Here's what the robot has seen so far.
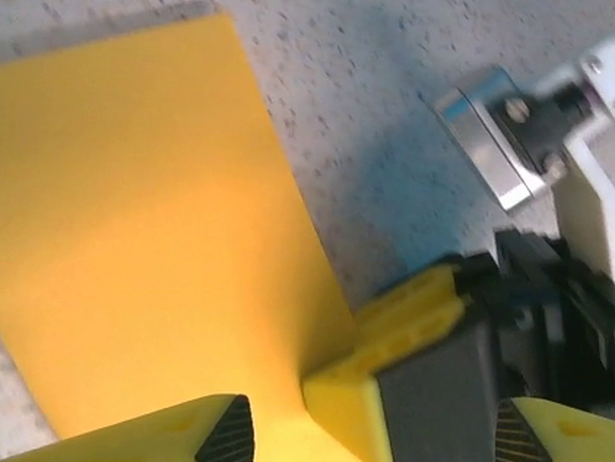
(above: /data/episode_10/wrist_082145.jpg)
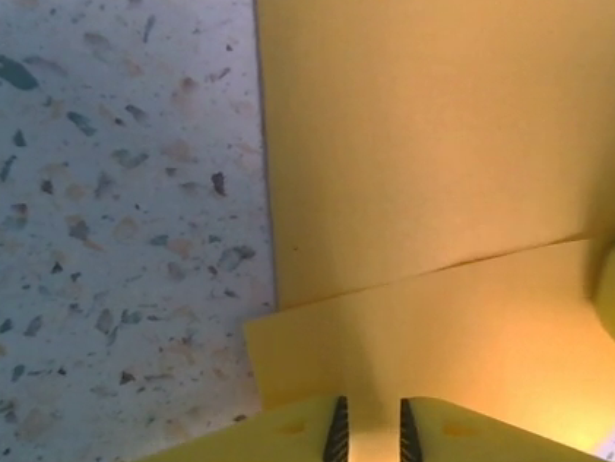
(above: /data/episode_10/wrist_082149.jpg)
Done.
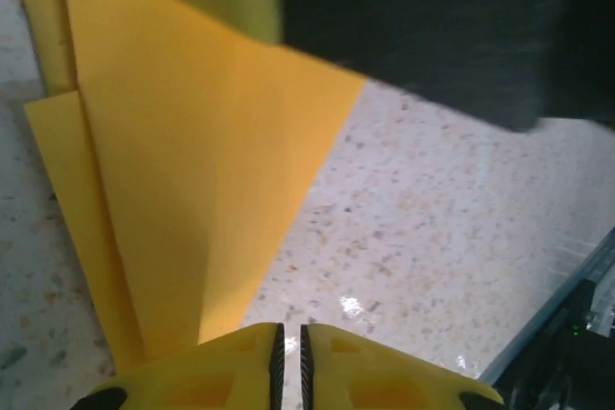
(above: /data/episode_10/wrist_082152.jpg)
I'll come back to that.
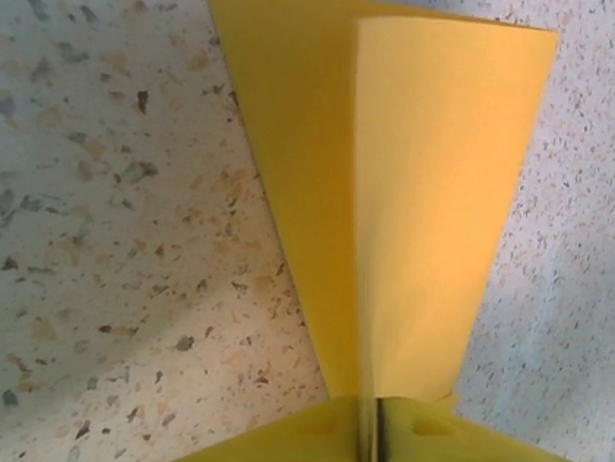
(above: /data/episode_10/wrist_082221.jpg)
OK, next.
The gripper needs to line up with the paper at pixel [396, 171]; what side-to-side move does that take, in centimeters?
0.4 centimeters right

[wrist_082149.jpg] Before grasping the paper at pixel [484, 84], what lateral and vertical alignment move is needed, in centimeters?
1.8 centimeters right, 4.9 centimeters up

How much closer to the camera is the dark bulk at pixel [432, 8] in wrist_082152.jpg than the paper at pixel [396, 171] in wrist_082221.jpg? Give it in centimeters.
7.7 centimeters

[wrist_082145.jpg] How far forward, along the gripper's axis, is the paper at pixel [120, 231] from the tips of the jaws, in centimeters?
7.7 centimeters

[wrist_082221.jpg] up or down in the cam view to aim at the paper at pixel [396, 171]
up

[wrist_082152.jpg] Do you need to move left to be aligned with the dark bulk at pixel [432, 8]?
nope

